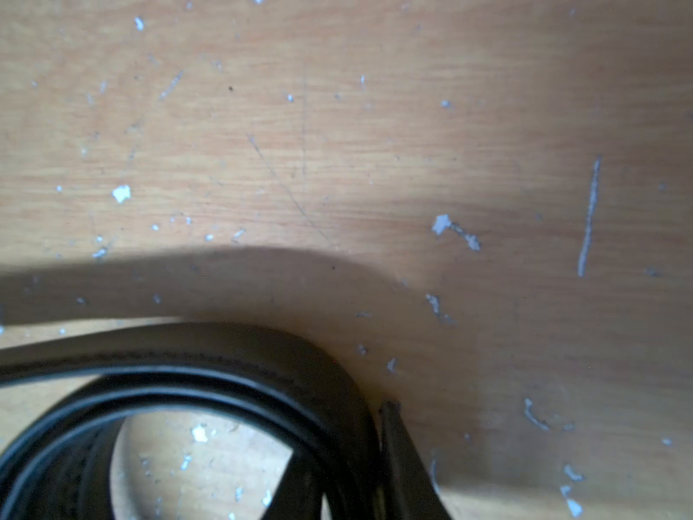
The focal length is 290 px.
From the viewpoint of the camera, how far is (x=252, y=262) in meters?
0.102

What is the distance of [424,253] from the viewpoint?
0.094m

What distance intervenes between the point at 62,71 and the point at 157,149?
0.049 meters

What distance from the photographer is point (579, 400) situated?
0.091 m

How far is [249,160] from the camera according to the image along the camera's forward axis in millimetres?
100

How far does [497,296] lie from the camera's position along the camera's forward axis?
92mm

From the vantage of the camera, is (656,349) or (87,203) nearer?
(656,349)

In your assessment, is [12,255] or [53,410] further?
[12,255]

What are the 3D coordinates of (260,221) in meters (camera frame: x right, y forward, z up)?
(-0.030, 0.101, 0.013)

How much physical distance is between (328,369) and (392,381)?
22 mm

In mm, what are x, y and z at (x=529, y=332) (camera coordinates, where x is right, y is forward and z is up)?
(56, 91, -21)

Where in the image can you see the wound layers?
[193, 355]

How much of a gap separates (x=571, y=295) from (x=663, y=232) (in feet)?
0.094

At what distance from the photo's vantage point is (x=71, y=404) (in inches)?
3.29

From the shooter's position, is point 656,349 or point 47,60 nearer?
point 656,349

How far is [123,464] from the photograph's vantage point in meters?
0.116

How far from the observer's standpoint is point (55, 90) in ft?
0.357

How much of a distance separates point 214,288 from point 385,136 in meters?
0.077
